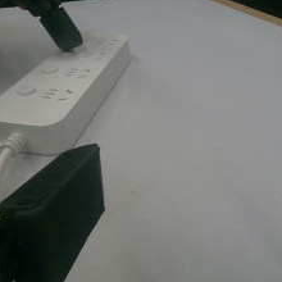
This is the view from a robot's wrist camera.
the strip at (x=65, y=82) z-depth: 276 millimeters
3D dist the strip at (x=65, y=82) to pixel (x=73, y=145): 65 millimeters
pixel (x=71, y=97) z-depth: 255 millimeters
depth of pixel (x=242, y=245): 172 millimeters
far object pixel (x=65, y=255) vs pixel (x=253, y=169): pixel (x=253, y=169)
